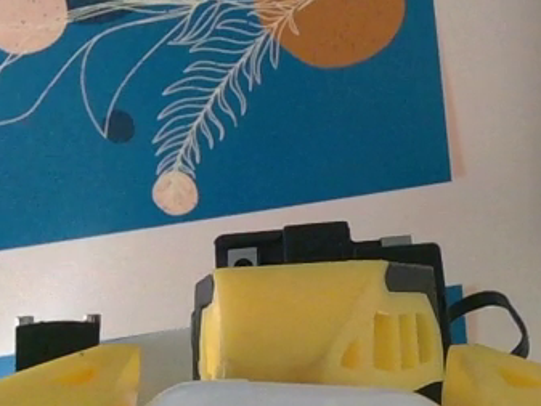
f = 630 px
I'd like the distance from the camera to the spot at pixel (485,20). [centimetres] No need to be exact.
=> Maybe 65 cm.
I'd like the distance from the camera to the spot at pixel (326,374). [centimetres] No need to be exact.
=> Maybe 10 cm.
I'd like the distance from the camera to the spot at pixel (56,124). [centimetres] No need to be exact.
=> Maybe 67 cm.
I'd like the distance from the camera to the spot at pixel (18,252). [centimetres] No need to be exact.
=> Maybe 71 cm.
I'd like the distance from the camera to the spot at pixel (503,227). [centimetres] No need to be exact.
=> Maybe 71 cm.
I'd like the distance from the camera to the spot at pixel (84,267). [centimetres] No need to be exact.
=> Maybe 71 cm.
